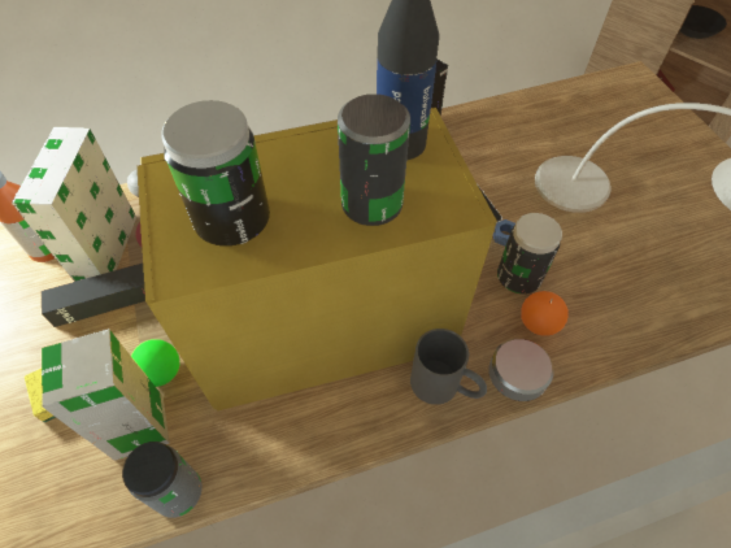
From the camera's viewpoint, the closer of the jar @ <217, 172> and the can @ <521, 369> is the jar.
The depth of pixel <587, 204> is 96 cm.
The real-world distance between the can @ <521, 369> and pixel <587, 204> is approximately 36 cm.
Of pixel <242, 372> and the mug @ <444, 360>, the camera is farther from the mug @ <444, 360>.
